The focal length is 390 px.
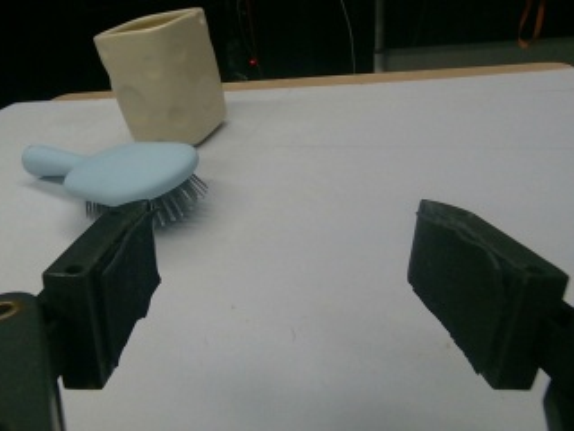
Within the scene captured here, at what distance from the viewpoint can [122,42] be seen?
0.992ft

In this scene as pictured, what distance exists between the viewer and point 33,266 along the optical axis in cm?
24.4

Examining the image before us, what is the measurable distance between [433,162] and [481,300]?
0.213 metres

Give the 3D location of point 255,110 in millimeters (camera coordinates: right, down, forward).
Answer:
(-34, -112, 415)

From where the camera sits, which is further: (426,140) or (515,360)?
(426,140)

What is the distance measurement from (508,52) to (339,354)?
1652mm

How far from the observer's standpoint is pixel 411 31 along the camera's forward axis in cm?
153.2

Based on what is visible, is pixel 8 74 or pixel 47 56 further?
pixel 47 56

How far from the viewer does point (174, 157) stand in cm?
24.3

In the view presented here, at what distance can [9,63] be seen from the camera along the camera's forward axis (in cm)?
90.0

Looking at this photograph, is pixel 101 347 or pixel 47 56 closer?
pixel 101 347

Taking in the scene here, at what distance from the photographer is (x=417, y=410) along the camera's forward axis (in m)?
0.144

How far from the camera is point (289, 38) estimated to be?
5.363 feet

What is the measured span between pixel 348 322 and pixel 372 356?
0.019 meters

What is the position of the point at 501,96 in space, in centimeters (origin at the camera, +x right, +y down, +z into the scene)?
(18.1, -10.1, 34.6)

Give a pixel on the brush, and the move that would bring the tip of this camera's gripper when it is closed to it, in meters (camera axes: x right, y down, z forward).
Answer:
[126,171], offset (-0.100, -0.034, 0.125)

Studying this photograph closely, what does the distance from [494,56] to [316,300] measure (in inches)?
64.09

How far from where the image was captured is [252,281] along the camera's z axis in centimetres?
20.7
